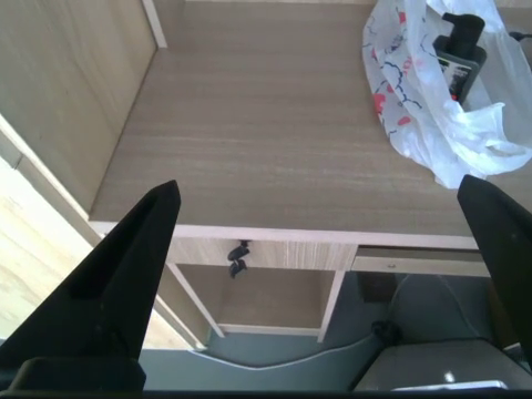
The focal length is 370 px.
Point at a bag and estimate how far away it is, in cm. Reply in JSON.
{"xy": [450, 122], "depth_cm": 35.2}
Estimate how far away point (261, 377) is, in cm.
98.1
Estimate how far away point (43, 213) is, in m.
0.370
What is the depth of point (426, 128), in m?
0.413
